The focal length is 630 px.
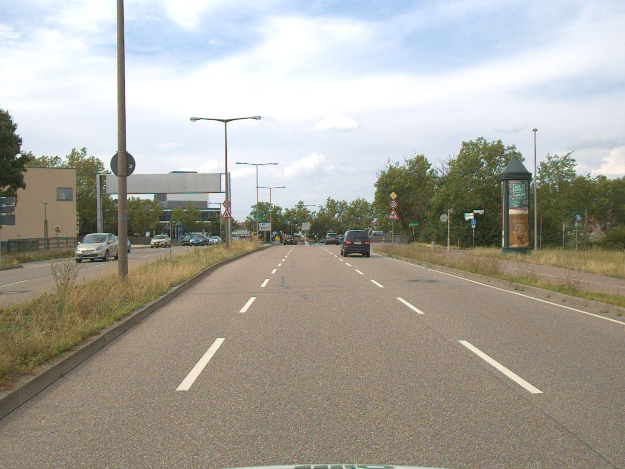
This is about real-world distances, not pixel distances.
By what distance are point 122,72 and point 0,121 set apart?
4007 centimetres

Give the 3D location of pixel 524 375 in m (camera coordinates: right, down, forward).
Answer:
(2.29, 1.46, 6.84)

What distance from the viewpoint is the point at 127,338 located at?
911 centimetres

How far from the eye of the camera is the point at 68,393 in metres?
5.93

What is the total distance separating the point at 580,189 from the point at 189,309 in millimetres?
54730

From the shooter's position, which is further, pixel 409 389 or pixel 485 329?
pixel 485 329

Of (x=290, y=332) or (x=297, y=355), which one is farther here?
(x=290, y=332)

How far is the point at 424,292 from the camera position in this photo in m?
16.4

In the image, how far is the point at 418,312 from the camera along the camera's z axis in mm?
12220

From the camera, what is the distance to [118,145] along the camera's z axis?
1526cm

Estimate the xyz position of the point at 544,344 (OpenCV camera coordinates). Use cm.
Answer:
(324, 146, 881)

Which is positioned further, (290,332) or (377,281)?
(377,281)

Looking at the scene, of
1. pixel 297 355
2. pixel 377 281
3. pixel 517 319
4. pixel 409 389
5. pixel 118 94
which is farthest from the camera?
pixel 377 281

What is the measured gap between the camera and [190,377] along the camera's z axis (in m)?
6.66

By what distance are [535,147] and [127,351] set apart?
41.3 meters

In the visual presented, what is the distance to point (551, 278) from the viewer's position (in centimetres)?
2009

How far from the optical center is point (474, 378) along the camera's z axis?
6.73 meters

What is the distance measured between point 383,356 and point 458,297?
769cm

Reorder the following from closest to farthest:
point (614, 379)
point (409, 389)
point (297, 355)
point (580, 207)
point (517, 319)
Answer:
1. point (409, 389)
2. point (614, 379)
3. point (297, 355)
4. point (517, 319)
5. point (580, 207)

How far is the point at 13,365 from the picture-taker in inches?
238

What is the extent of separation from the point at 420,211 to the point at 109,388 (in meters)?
67.7

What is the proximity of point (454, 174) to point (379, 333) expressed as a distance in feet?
187

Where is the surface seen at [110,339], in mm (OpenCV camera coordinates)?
(-2749, 1352, 8576)
